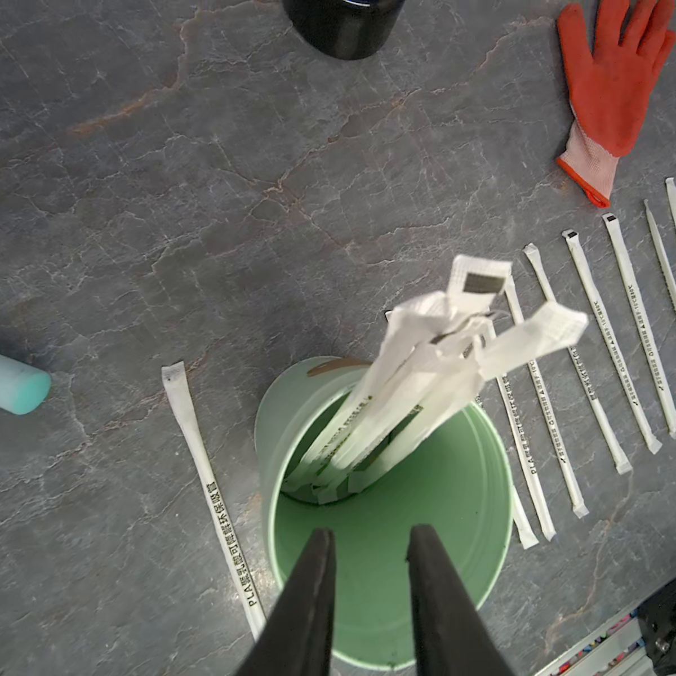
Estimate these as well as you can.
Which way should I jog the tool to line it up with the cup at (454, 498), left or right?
Right.
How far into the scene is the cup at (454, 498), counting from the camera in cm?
19.7 cm.
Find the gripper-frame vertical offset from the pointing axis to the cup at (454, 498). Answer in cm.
Down: 7.2 cm.
